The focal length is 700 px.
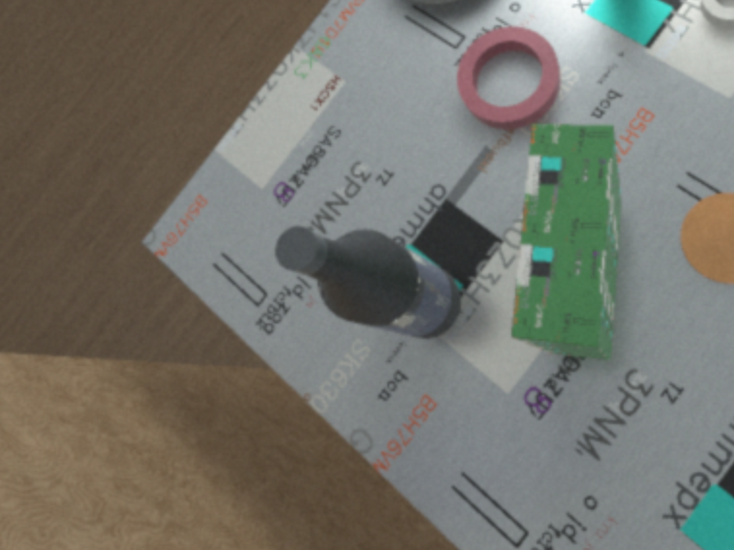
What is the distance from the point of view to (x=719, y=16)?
0.66m

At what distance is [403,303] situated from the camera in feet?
1.88

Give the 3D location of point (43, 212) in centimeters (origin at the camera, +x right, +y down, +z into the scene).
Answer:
(-81.4, -16.4, 185.5)

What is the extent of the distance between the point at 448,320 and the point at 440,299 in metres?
0.06

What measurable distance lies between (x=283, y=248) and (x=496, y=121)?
34.6 centimetres

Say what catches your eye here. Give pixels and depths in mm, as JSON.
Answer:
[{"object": "bottle", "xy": [374, 281], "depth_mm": 535}, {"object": "coaster", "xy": [731, 239], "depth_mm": 638}]

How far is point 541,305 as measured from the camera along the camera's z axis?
0.48m

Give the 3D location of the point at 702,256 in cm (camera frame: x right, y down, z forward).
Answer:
(31.9, -1.6, 64.6)

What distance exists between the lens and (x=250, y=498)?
93.9cm

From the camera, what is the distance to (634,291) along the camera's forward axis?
668 mm

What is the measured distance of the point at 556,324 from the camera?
1.564 ft

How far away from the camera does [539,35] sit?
717 mm

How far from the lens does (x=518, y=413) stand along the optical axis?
69.2cm
